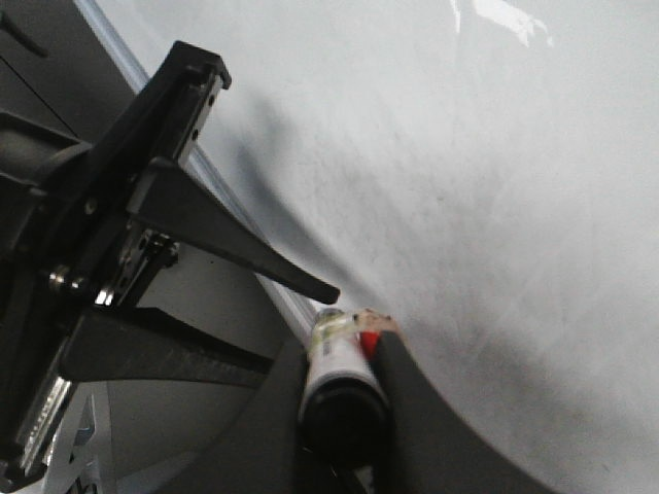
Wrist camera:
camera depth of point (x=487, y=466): 6.5 cm
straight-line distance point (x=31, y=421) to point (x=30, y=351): 2.4 cm
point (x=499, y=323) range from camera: 18.9 cm
